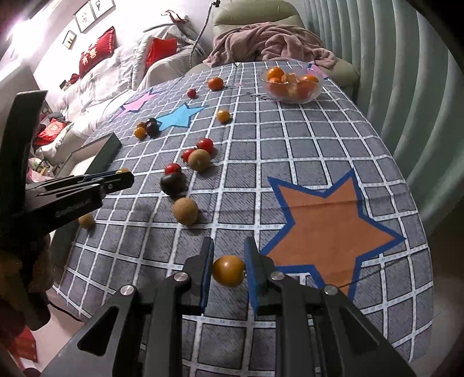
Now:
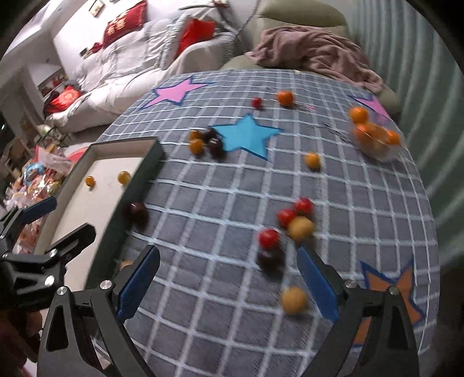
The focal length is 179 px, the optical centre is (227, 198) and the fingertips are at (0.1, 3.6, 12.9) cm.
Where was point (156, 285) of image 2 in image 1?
[101, 225]
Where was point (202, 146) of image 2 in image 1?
[144, 131]
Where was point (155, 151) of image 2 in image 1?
[112, 142]
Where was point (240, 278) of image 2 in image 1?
[153, 206]
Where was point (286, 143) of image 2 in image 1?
[208, 113]
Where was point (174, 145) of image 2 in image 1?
[128, 138]
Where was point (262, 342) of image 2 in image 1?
[165, 258]
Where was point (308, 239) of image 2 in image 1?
[211, 168]
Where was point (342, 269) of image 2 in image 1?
[244, 185]
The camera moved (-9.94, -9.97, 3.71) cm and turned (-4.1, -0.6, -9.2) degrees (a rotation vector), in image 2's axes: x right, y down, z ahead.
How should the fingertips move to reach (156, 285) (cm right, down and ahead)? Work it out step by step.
Match in image 1: (101, 225)
Lens distortion: too large to triangulate
Estimated depth ~ 16.9 cm
Right of the camera ~ -7.9 cm
Down from the camera ~ 9.6 cm
From the fingertips = (right, down, depth) - fingertips = (-7.9, 9.6, 16.9) - (0.1, 3.6, 12.9) = (-8.0, 6.0, 4.0) cm
If I closed now, would that point be between the fingertips? no
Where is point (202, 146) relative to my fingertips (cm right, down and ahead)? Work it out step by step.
Match in image 1: (144, 131)
Lens distortion: too large to triangulate
Estimated depth ~ 26.4 cm
Right of the camera ~ -3.9 cm
Down from the camera ~ -8.0 cm
From the fingertips = (right, down, depth) - fingertips = (-3.9, -8.0, 26.4) - (0.1, 3.6, 12.9) = (-4.0, -11.6, 13.5) cm
If I closed now, would that point be between the fingertips? no
